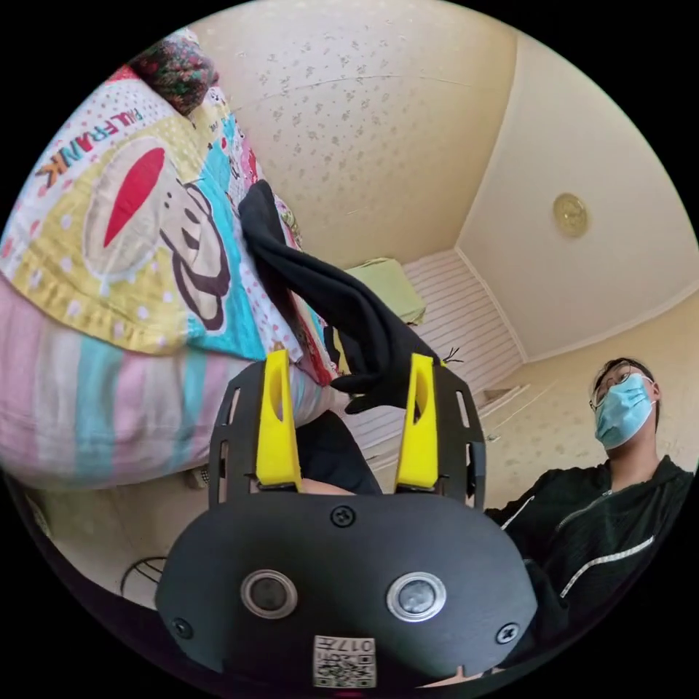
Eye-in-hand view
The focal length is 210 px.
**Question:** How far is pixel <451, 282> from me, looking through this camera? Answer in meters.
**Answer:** It's 2.81 m away.

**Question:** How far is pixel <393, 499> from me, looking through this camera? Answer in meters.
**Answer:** It's 0.05 m away.

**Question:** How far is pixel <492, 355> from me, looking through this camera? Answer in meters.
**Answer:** It's 2.59 m away.

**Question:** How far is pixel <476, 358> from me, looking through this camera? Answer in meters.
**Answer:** It's 2.62 m away.

